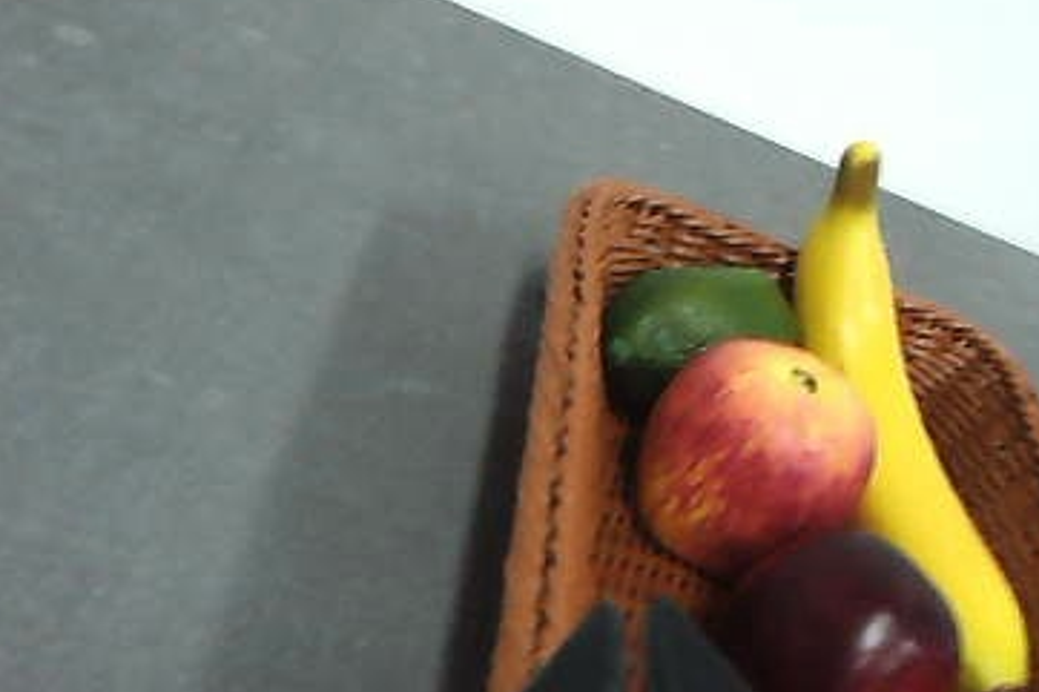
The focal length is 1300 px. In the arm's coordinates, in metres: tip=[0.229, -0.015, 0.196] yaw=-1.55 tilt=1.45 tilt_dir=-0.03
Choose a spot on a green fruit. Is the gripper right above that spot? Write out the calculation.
Green fruit: pixel (687, 325)
Going straight down, the gripper lands: below the image
Offset right in the image ~ 0.061 m
Offset up in the image ~ 0.287 m
Image right, in the arm's axes = (cos(yaw), sin(yaw)) = (cos(-1.55), sin(-1.55)) = (0.021, -1.000)
Image up, in the arm's axes = (-sin(yaw), cos(yaw)) = (1.000, 0.021)
Move = offset right * image right + offset up * image up = 0.061 * (0.021, -1.000) + 0.287 * (1.000, 0.021) = (0.288, -0.055) m
Goal = tip + move = (0.229, -0.015) + (0.288, -0.055) = (0.517, -0.070) m
Length of the move = sqrt(0.288**2 + (-0.055)**2) = 0.293 m
Lined up (within 0.02 m)? 0.293 >= 0.02, so no
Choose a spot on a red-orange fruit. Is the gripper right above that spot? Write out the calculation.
Red-orange fruit: pixel (753, 455)
Going straight down, the gripper lands: below the image
Offset right in the image ~ 0.079 m
Offset up in the image ~ 0.217 m
Image right, in the arm's axes = (cos(yaw), sin(yaw)) = (cos(-1.55), sin(-1.55)) = (0.021, -1.000)
Image up, in the arm's axes = (-sin(yaw), cos(yaw)) = (1.000, 0.021)
Move = offset right * image right + offset up * image up = 0.079 * (0.021, -1.000) + 0.217 * (1.000, 0.021) = (0.219, -0.074) m
Goal = tip + move = (0.229, -0.015) + (0.219, -0.074) = (0.448, -0.089) m
Length of the move = sqrt(0.219**2 + (-0.074)**2) = 0.231 m
Lined up (within 0.02 m)? 0.231 >= 0.02, so no
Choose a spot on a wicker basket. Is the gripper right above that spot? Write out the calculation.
Wicker basket: pixel (558, 466)
Going straight down, the gripper lands: below the image
Offset right in the image ~ 0.022 m
Offset up in the image ~ 0.185 m
Image right, in the arm's axes = (cos(yaw), sin(yaw)) = (cos(-1.55), sin(-1.55)) = (0.021, -1.000)
Image up, in the arm's axes = (-sin(yaw), cos(yaw)) = (1.000, 0.021)
Move = offset right * image right + offset up * image up = 0.022 * (0.021, -1.000) + 0.185 * (1.000, 0.021) = (0.185, -0.018) m
Goal = tip + move = (0.229, -0.015) + (0.185, -0.018) = (0.414, -0.033) m
Length of the move = sqrt(0.185**2 + (-0.018)**2) = 0.186 m
Lined up (within 0.02 m)? 0.186 >= 0.02, so no
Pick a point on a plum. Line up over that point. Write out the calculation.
Plum: pixel (851, 647)
Going straight down, the gripper lands: below the image
Offset right in the image ~ 0.103 m
Offset up in the image ~ 0.155 m
Image right, in the arm's axes = (cos(yaw), sin(yaw)) = (cos(-1.55), sin(-1.55)) = (0.021, -1.000)
Image up, in the arm's axes = (-sin(yaw), cos(yaw)) = (1.000, 0.021)
Move = offset right * image right + offset up * image up = 0.103 * (0.021, -1.000) + 0.155 * (1.000, 0.021) = (0.157, -0.100) m
Goal = tip + move = (0.229, -0.015) + (0.157, -0.100) = (0.386, -0.115) m
Length of the move = sqrt(0.157**2 + (-0.100)**2) = 0.186 m
Lined up before the move (within 0.02 m)? 0.186 >= 0.02, so no
